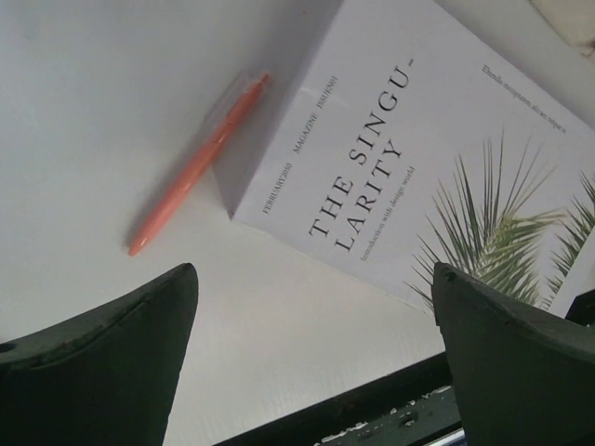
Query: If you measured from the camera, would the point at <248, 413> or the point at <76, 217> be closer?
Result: Of the point at <248, 413> and the point at <76, 217>, the one in front from the camera's view is the point at <76, 217>.
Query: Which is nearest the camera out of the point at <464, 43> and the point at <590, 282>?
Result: Checking the point at <464, 43> against the point at <590, 282>, the one with less depth is the point at <464, 43>.
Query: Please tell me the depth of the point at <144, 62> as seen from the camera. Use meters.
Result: Seen from the camera, the point at <144, 62> lies at a depth of 0.244m.
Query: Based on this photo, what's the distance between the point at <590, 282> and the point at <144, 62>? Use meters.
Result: The distance from the point at <590, 282> to the point at <144, 62> is 0.412m.
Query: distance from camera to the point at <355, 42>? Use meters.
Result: The point at <355, 42> sits 0.232m from the camera.
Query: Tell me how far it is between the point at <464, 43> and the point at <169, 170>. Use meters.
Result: The distance from the point at <464, 43> to the point at <169, 170> is 0.203m.
